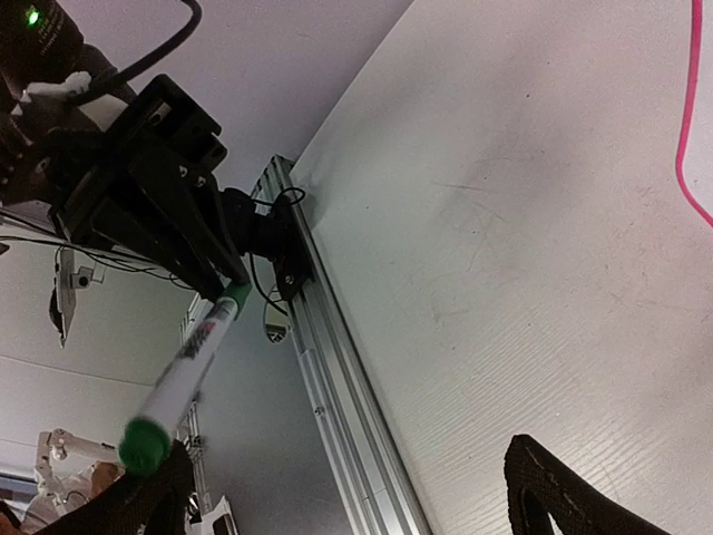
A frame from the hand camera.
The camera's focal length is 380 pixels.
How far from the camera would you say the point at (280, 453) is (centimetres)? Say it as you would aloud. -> fifty centimetres
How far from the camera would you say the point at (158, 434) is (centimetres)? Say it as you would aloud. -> seven centimetres
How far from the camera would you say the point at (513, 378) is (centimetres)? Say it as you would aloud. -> twenty-eight centimetres
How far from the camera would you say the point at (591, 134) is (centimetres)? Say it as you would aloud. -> twenty-seven centimetres
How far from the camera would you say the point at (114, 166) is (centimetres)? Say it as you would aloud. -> fifteen centimetres
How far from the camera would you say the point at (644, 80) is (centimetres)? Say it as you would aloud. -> twenty-three centimetres
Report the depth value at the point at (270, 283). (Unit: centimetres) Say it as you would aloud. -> sixty-two centimetres
